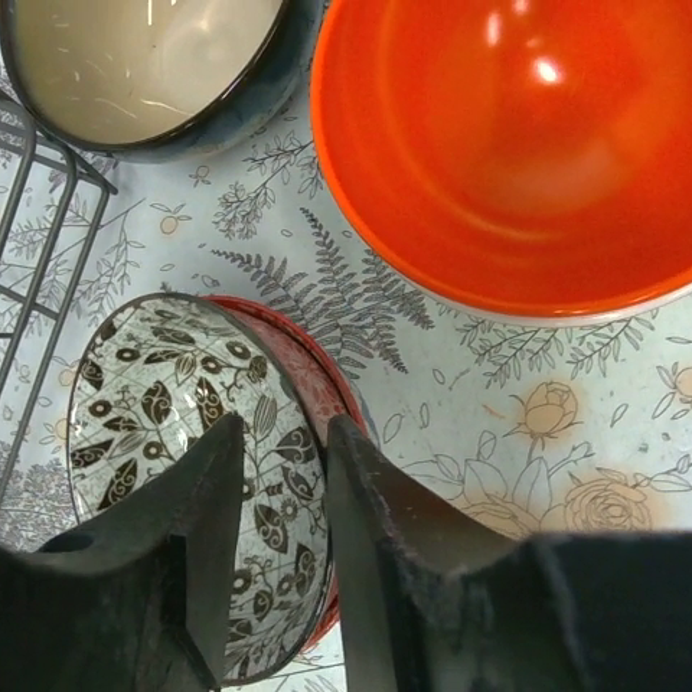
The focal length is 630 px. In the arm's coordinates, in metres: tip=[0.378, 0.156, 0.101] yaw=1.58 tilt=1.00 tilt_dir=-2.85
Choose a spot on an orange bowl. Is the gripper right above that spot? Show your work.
Orange bowl: pixel (577, 143)
Spot straight below the gripper: (385, 416)
Offset right in the picture ≈ 0.068 m
Offset up in the picture ≈ 0.075 m
Picture right, in the arm's axes = (cos(yaw), sin(yaw)) = (cos(1.58), sin(1.58)) = (-0.009, 1.000)
Picture up, in the arm's axes = (-sin(yaw), cos(yaw)) = (-1.000, -0.009)
Move = offset right × picture right + offset up × picture up = 0.068 × (-0.009, 1.000) + 0.075 × (-1.000, -0.009) = (-0.076, 0.067) m
Target = tip + move = (0.378, 0.156) + (-0.076, 0.067) = (0.302, 0.223) m
Length of the move = √((-0.076)² + 0.067²) = 0.101 m
Lined up (within 0.02 m)? 0.101 ≥ 0.02, so no
